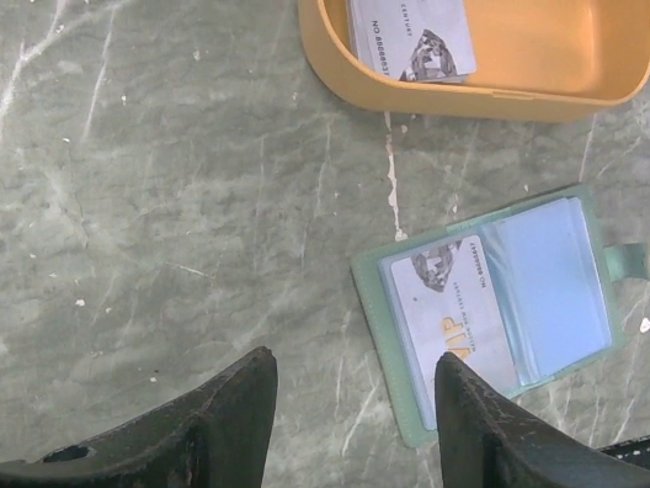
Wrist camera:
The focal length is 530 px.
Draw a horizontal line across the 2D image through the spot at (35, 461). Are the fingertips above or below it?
above

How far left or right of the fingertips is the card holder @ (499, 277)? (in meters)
right 0.072 meters

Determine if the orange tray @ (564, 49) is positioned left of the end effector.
no

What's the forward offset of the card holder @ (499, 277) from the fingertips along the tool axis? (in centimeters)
around 11.2 centimeters

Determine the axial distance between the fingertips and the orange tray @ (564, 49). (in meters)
around 0.230 meters

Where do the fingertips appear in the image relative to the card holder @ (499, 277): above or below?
below

